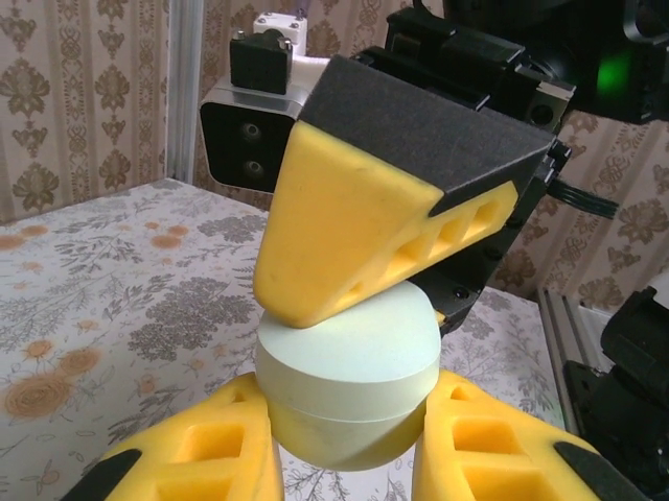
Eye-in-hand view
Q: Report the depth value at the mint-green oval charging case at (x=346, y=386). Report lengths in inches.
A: 2.7
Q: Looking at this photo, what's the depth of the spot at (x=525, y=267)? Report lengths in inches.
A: 27.2
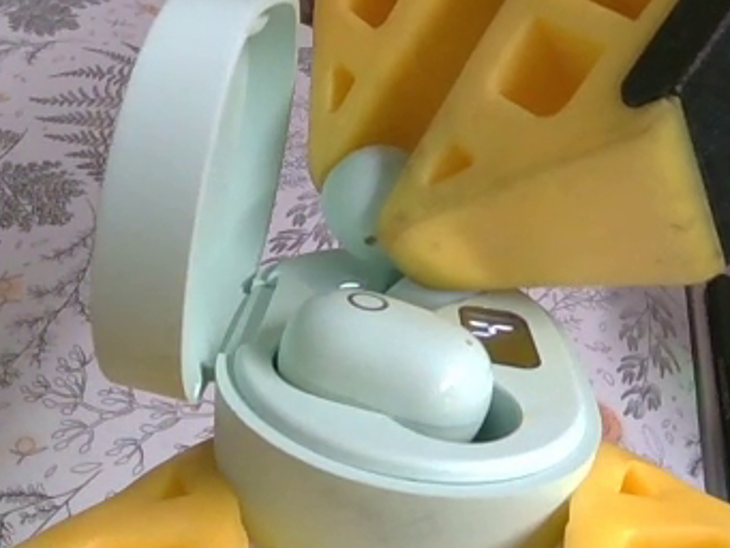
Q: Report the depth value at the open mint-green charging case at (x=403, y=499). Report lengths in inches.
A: 2.8
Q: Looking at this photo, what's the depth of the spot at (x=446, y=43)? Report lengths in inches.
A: 4.2
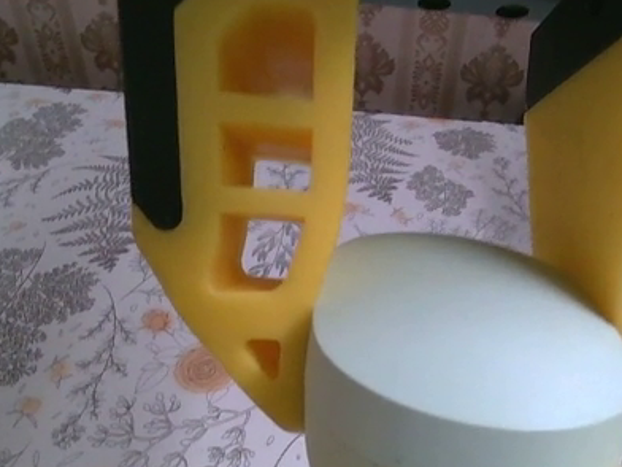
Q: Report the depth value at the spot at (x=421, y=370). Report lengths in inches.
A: 2.5
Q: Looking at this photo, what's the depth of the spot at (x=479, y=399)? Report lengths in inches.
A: 2.3
